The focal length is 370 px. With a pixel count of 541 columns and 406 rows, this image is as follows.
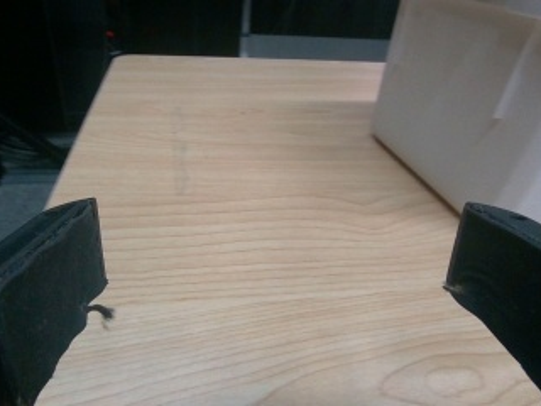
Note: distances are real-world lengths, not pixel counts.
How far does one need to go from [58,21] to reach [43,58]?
0.403 feet

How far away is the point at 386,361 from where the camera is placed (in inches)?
6.20

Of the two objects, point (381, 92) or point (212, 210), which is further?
point (381, 92)

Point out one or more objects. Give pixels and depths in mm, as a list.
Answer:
- box (492, 109): 213 mm

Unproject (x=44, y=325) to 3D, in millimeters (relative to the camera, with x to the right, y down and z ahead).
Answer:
(-41, 22, 63)

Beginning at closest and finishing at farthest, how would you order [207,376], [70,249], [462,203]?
[70,249], [207,376], [462,203]

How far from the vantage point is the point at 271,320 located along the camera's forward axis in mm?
166

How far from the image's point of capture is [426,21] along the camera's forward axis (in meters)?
0.256

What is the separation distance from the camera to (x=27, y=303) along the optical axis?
0.059m

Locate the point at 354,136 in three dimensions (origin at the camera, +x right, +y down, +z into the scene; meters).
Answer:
(0.075, -0.061, 0.341)

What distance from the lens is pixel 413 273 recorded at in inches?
8.01

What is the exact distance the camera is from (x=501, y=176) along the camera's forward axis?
0.700 ft

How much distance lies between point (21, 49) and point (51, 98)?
0.161m

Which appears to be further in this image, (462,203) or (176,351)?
(462,203)

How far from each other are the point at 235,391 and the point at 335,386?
0.128 ft

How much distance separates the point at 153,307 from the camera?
16.4cm

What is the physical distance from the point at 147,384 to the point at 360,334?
0.093m

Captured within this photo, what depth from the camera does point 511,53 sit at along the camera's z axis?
0.198 m
